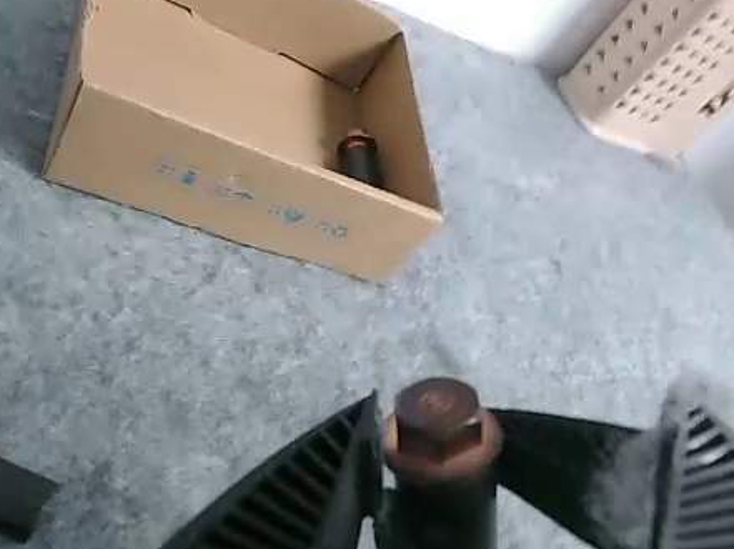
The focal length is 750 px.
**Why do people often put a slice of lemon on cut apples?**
Lemon juice helps slow down the browning of the apples.

**Could you estimate how far the copper-headed bolt at (x=436, y=416) is from the camera? Give it in m.**
0.121 m.

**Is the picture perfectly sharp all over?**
No, parts of it are blurry, such as the gripper finger on the right.

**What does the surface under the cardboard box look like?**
It is a mottled grey surface.

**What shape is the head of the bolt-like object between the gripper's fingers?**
It is hexagonal, with flat sides.

**For the spot at (x=114, y=461) and the spot at (x=478, y=291), whose distance to the camera is larger?**
The spot at (x=478, y=291).

**Could you figure out which of the spot at (x=123, y=233) and the black sleeve at (x=453, y=516) is farther away?**
The spot at (x=123, y=233).

